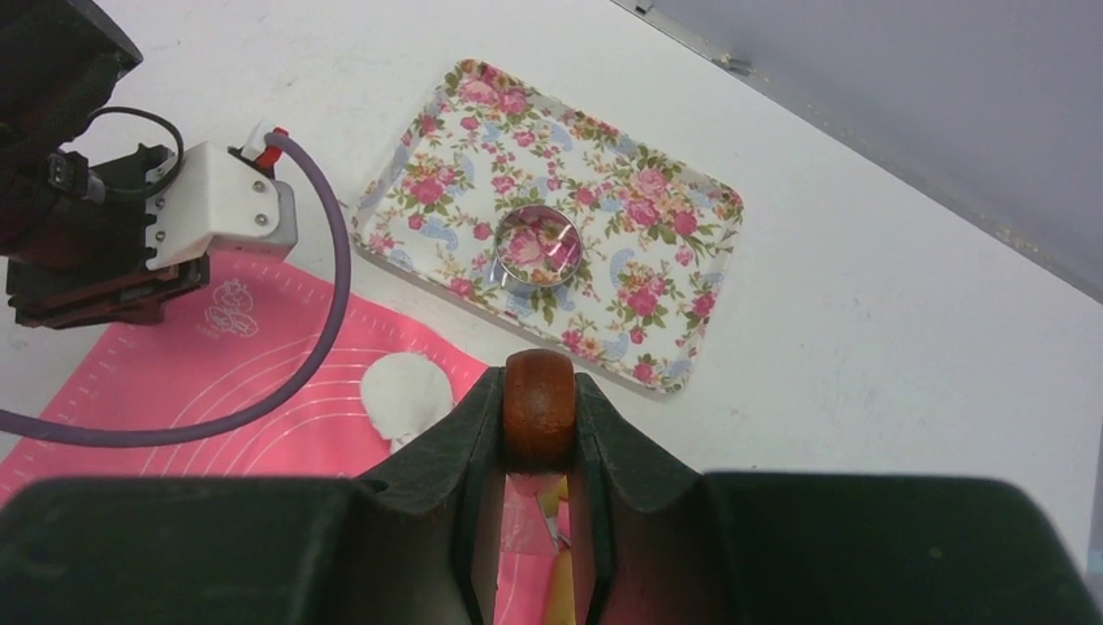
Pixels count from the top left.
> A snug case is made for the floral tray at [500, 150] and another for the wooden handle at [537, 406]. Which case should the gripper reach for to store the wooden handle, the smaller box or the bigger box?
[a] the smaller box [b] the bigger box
a
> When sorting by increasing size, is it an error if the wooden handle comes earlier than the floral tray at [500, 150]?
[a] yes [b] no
b
